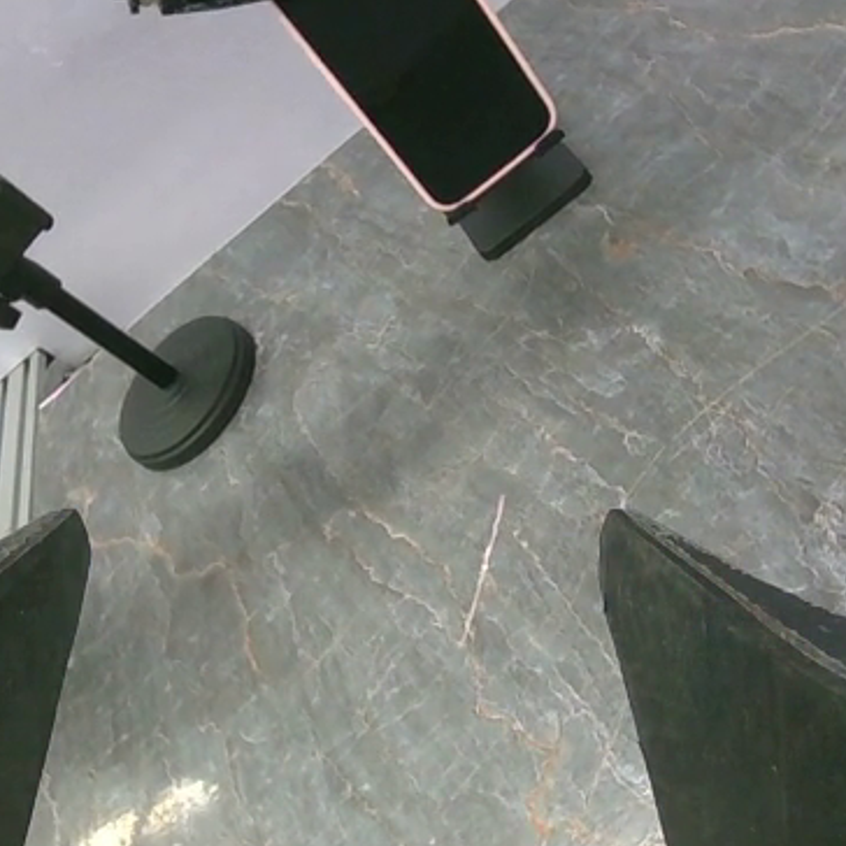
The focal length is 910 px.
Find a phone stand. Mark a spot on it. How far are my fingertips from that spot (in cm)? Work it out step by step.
Where the fingertips would meet: pixel (342, 535), depth ≈ 14.9 cm
Phone stand: pixel (551, 175), depth ≈ 48.0 cm
Ahead = object depth - fingertip depth = 48.0 - 14.9 = 33.1 cm
Right of the fingertips ≈ 10.7 cm
Down from the fingertips ≈ -14.4 cm
Total distance = sqrt(ahead^2 + right^2 + down^2) = sqrt(33.1^2 + 10.7^2 + (-14.4)^2) = 37.6 cm
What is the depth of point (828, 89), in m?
0.404
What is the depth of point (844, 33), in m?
0.414
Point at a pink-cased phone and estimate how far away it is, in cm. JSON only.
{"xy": [340, 87], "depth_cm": 43.1}
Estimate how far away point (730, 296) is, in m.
0.381
